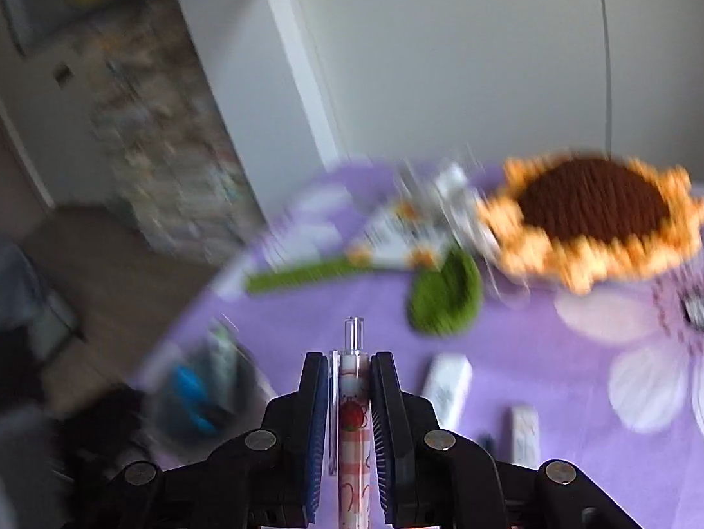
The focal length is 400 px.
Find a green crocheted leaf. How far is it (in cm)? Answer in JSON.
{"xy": [443, 305], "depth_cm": 30.5}
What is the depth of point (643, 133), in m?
0.50
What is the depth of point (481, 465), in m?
0.07
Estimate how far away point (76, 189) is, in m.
2.53
